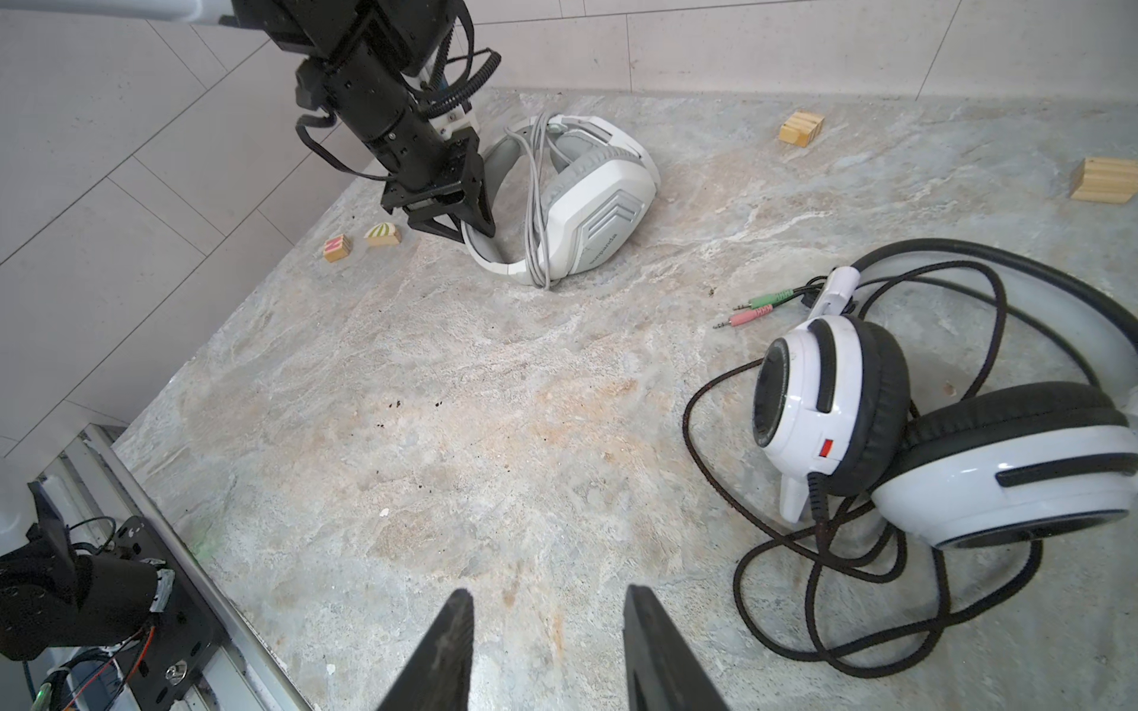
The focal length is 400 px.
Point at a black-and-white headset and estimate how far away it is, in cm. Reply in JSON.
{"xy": [1013, 465], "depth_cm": 17.1}
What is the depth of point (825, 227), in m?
0.367
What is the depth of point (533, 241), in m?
0.373
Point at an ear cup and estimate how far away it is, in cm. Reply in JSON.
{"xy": [879, 425], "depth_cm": 19.8}
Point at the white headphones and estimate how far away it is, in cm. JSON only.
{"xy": [587, 211], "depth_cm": 33.9}
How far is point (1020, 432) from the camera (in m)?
0.172
